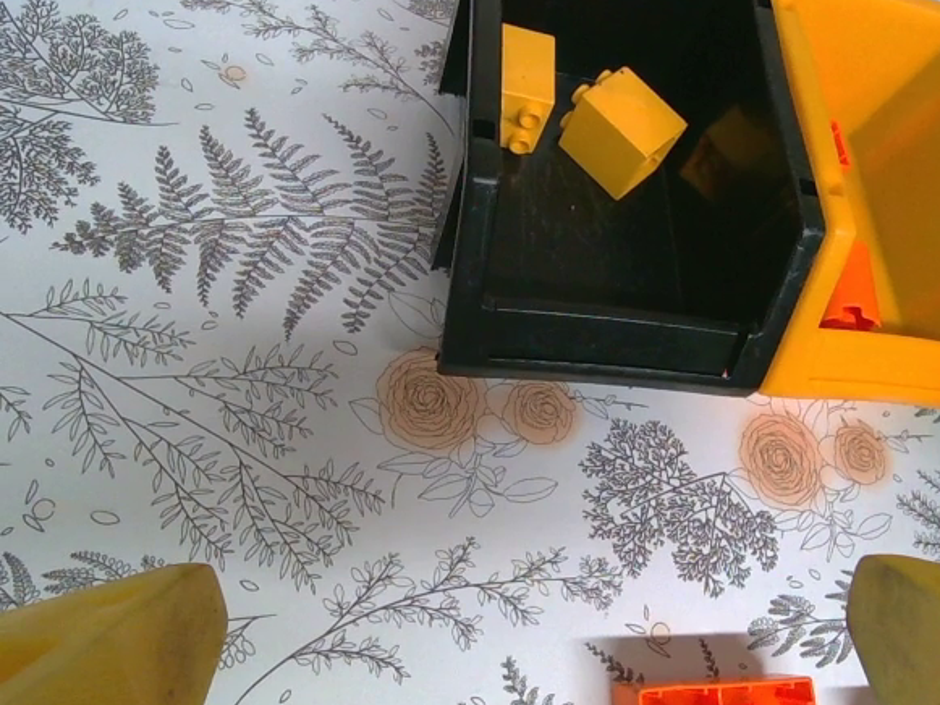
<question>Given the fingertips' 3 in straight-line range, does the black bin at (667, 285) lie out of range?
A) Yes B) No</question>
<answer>A) Yes</answer>
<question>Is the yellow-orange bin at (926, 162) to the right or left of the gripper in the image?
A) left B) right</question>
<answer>B) right</answer>
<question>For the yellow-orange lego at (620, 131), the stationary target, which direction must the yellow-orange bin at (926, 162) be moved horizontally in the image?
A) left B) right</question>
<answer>A) left</answer>
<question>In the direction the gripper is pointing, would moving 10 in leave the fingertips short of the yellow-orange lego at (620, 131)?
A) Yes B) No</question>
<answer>B) No</answer>
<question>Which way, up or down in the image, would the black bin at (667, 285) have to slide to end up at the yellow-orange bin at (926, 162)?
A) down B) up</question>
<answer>B) up</answer>
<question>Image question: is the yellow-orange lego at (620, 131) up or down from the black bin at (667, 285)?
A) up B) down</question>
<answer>A) up</answer>
